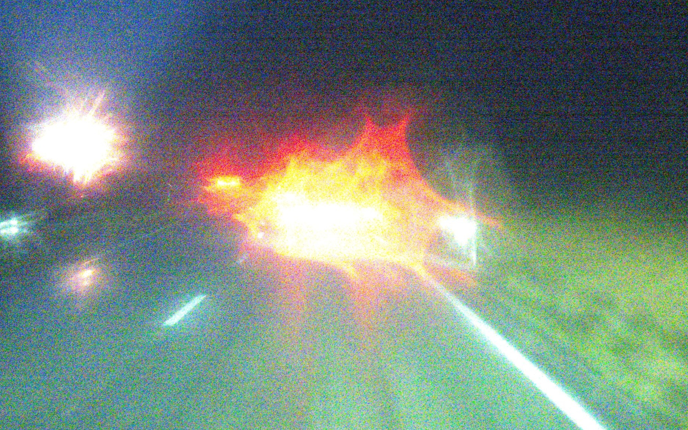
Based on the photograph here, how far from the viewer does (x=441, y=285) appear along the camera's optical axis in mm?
20313

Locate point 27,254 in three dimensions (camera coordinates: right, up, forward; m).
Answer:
(-6.49, -0.81, 25.98)

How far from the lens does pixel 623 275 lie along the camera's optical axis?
16.2 m

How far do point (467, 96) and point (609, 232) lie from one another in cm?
3361

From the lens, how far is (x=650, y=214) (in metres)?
20.2

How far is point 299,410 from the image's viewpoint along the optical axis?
8.77 meters

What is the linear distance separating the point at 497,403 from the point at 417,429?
4.45 ft

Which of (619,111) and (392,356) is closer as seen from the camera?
(392,356)

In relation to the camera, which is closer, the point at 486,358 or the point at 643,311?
the point at 486,358

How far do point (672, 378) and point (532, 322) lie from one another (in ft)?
15.1

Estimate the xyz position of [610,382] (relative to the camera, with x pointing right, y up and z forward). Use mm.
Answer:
(2041, -1277, 9707)

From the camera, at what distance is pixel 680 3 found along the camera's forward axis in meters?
23.4

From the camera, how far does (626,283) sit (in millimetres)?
15537

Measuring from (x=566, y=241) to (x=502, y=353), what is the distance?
1049 centimetres

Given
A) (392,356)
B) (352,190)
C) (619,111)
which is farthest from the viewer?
(619,111)

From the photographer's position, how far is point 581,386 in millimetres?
9595

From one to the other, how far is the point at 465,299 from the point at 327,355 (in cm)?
629

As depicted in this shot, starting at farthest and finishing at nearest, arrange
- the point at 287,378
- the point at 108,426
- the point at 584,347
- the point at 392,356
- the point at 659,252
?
1. the point at 659,252
2. the point at 392,356
3. the point at 584,347
4. the point at 287,378
5. the point at 108,426

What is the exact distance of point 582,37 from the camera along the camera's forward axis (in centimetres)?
3308

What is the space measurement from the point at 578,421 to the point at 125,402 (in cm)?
317

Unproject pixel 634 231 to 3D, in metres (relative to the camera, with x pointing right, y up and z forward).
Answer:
(4.46, -0.26, 19.49)

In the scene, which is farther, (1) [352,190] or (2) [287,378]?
(1) [352,190]

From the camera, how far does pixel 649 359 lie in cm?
1012
